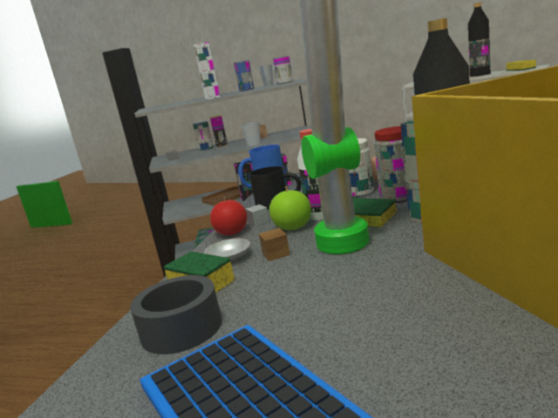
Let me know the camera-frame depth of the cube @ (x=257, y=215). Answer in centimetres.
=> 87.8cm.
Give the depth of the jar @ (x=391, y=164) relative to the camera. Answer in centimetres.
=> 84.5cm.
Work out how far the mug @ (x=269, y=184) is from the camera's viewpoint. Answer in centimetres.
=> 95.5cm.
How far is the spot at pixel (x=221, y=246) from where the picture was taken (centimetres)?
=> 77.7cm.
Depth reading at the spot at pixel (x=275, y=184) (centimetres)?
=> 95.9cm.
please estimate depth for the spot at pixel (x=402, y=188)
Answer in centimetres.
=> 85.5cm.
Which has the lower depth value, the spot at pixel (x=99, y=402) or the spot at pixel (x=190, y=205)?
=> The spot at pixel (x=99, y=402).
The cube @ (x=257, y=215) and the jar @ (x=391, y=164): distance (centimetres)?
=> 26.8cm.
